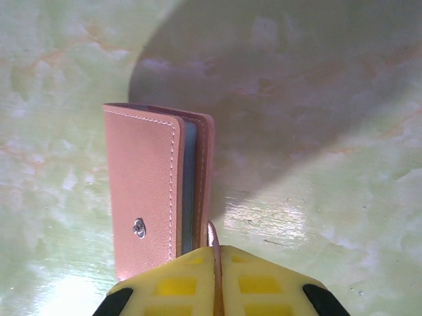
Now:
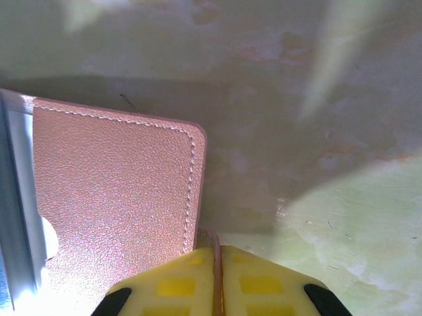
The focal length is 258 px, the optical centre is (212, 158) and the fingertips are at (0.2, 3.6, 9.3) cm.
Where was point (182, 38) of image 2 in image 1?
[198, 84]
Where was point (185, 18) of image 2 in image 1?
[199, 73]
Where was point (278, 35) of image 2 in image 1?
[256, 80]
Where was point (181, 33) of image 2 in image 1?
[198, 81]
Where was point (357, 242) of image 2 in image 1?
[325, 212]
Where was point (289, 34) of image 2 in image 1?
[263, 79]
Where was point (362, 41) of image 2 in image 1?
[307, 80]
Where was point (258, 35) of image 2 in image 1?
[244, 80]
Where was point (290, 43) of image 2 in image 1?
[264, 84]
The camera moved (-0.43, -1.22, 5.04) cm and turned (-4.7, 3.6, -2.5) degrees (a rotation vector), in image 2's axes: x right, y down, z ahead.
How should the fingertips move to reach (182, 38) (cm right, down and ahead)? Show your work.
Same point in image 1: (198, 84)
Lens distortion: small
With the camera's turn undone = (198, 84) rotated by (4.7, -3.6, 2.5) degrees = (185, 59)
Disparity in y = 59 - 38 = 21 px
Pixels from centre = 59 - 158 = -99 px
Depth = (focal length × move down - pixels from centre × move ahead) / disparity = (258 × (-1.22) - (-99) × 5.04) / 21 = (-314.76 - (-498.96)) / 21 = 184.2 / 21 = 8.8 cm
Right of the camera = (x - centre x) × depth / focal length = (182 - 212) × 8.8 / 258 = -1.0 cm
Down from the camera = (y - centre y) × depth / focal length = (38 - 158) × 8.8 / 258 = -4.1 cm
From the fingertips = (right, down, depth) - fingertips = (-1.0, -4.1, 8.8) - (0.2, 3.6, 9.3) = (-1.2, -7.7, -0.5) cm
Between the fingers? no
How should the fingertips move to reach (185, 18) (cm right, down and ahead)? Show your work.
Same point in image 1: (199, 73)
Lens distortion: small
With the camera's turn undone = (199, 73) rotated by (4.7, -3.6, 2.5) degrees = (186, 47)
Disparity in y = 47 - 18 = 29 px
Pixels from centre = 47 - 158 = -111 px
Depth = (focal length × move down - pixels from centre × move ahead) / disparity = (258 × (-1.22) - (-111) × 5.04) / 29 = (-314.76 - (-559.44)) / 29 = 244.68 / 29 = 8.4 cm
Right of the camera = (x - centre x) × depth / focal length = (185 - 212) × 8.4 / 258 = -0.9 cm
Down from the camera = (y - centre y) × depth / focal length = (18 - 158) × 8.4 / 258 = -4.6 cm
From the fingertips = (right, down, depth) - fingertips = (-0.9, -4.6, 8.4) - (0.2, 3.6, 9.3) = (-1.1, -8.2, -0.9) cm
Between the fingers? no
